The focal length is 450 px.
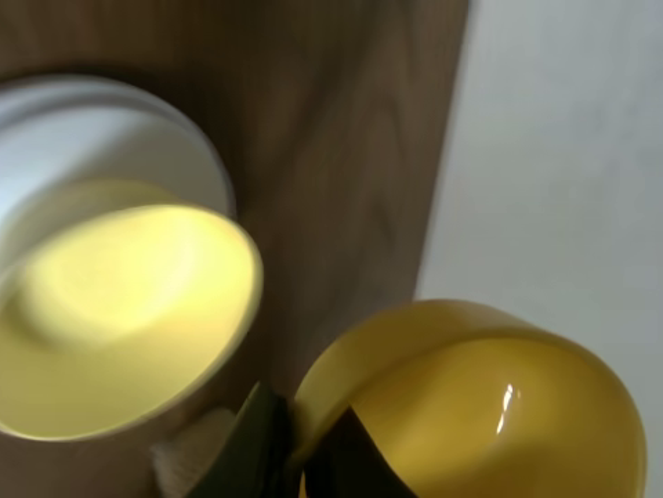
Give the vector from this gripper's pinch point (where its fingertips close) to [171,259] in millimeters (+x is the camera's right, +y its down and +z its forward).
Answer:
(-68, -29, 116)

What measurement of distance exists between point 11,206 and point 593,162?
38.7cm

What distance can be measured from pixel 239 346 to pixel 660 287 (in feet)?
1.14

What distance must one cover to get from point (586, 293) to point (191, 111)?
0.38 meters

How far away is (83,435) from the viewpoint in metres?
0.19

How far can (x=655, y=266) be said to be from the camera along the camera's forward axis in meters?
0.37

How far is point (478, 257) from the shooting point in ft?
1.65

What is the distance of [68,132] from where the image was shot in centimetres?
16.3

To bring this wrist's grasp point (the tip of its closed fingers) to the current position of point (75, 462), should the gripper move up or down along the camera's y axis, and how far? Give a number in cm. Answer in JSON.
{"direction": "down", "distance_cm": 12.7}

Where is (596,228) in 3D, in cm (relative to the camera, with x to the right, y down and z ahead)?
(22.0, -1.7, 39.1)

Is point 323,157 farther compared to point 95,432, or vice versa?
point 323,157

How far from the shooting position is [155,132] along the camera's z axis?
19.0cm

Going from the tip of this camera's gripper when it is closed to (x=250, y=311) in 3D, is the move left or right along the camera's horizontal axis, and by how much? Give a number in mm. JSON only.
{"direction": "left", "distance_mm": 32}

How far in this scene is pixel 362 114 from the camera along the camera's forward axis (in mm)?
333

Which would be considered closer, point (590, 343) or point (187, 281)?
point (187, 281)

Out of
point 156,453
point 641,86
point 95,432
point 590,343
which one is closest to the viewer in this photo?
point 95,432

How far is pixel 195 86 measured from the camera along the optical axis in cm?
22.9

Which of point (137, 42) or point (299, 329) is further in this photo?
point (299, 329)

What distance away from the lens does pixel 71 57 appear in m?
0.18

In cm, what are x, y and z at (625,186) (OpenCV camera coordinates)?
(22.2, -4.8, 35.7)

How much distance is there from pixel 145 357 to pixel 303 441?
7.03 inches

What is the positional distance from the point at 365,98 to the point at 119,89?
18.4 cm

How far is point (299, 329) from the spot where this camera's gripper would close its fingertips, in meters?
0.35

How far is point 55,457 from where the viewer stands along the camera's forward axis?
0.30 m

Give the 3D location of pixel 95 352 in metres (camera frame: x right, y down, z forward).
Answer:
(-0.118, 0.052, 0.215)

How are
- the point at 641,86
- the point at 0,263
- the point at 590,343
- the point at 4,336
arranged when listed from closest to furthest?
1. the point at 0,263
2. the point at 4,336
3. the point at 641,86
4. the point at 590,343

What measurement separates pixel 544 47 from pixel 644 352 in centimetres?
27.8
